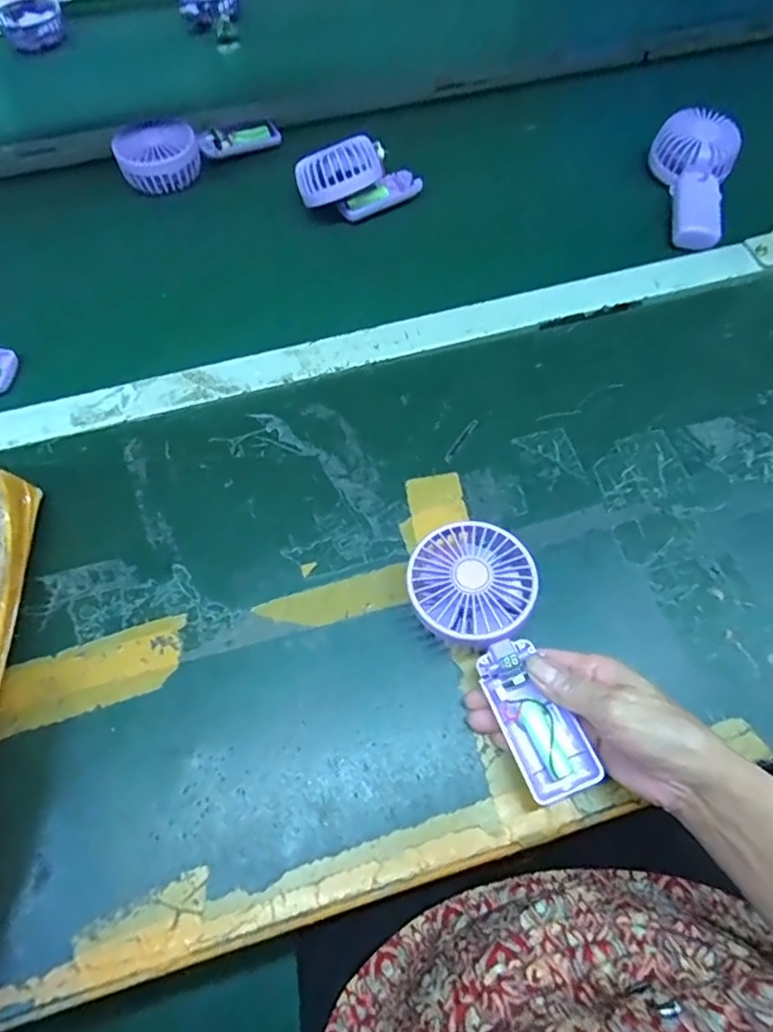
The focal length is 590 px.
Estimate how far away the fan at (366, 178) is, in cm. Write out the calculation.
Opposite edges: (308, 209), (405, 169)
Physical size: about 11.0 cm
Apparent size = sqrt((405 - 308)^2 + (209 - 169)^2) = 105 px
Depth = focal length * physical size / apparent size = 590 * 11.0 / 105 = 61.8 cm
